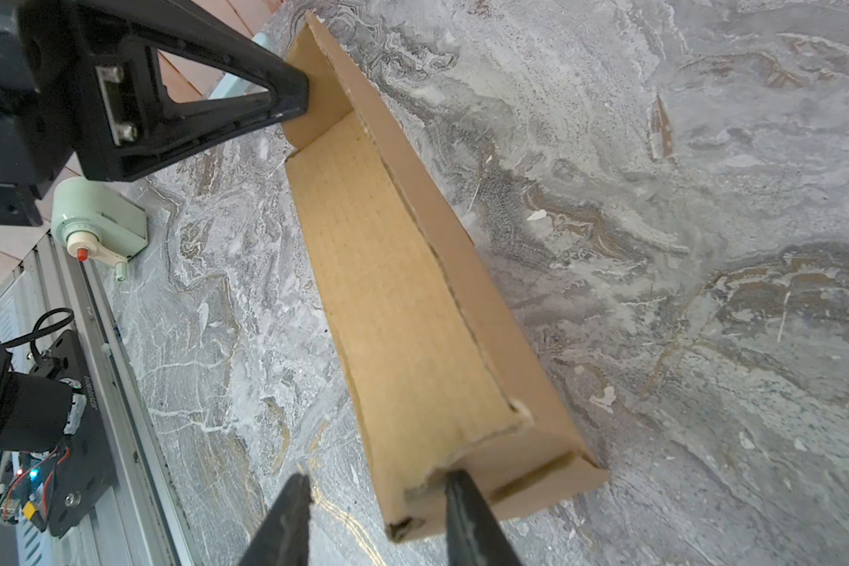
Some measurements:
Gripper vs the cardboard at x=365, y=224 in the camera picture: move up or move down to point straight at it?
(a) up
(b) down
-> (a) up
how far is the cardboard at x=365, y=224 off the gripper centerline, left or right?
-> Left 0.7 cm
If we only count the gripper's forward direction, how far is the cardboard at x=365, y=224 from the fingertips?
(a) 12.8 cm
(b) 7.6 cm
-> (b) 7.6 cm
